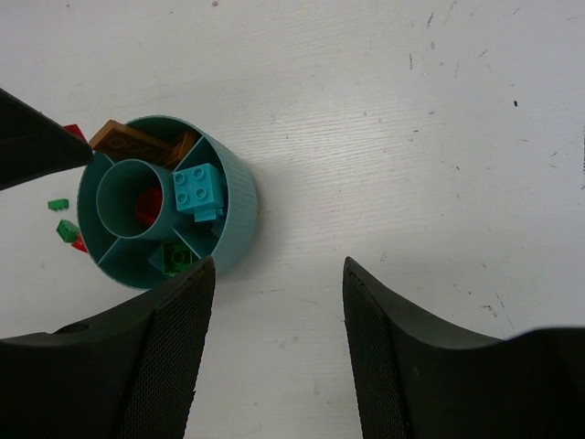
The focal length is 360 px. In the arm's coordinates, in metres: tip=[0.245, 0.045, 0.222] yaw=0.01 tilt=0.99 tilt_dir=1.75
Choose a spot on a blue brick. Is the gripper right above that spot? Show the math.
Blue brick: at (197, 183)
Where the gripper would land: (341, 258)
Offset right in the image ≈ -0.094 m
Offset up in the image ≈ 0.058 m
Image right, in the arm's axes = (cos(yaw), sin(yaw)) = (cos(0.01), sin(0.01)) = (1.000, 0.010)
Image up, in the arm's axes = (-sin(yaw), cos(yaw)) = (-0.010, 1.000)
Move = offset right · image right + offset up · image up = -0.094 · (1.000, 0.010) + 0.058 · (-0.010, 1.000) = (-0.095, 0.057) m
New position = tip + move = (0.245, 0.045) + (-0.095, 0.057) = (0.150, 0.102) m
Distance to move = √((-0.095)² + 0.057²) = 0.111 m
Lined up (within 0.02 m)? 0.111 ≥ 0.02, so no
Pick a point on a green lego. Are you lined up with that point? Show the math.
Green lego: at (68, 230)
Where the gripper would land: (341, 258)
Offset right in the image ≈ -0.317 m
Offset up in the image ≈ 0.029 m
Image right, in the arm's axes = (cos(yaw), sin(yaw)) = (cos(0.01), sin(0.01)) = (1.000, 0.010)
Image up, in the arm's axes = (-sin(yaw), cos(yaw)) = (-0.010, 1.000)
Move = offset right · image right + offset up · image up = -0.317 · (1.000, 0.010) + 0.029 · (-0.010, 1.000) = (-0.317, 0.026) m
New position = tip + move = (0.245, 0.045) + (-0.317, 0.026) = (-0.072, 0.071) m
Distance to move = √((-0.317)² + 0.026²) = 0.318 m
Lined up (within 0.02 m)? 0.318 ≥ 0.02, so no
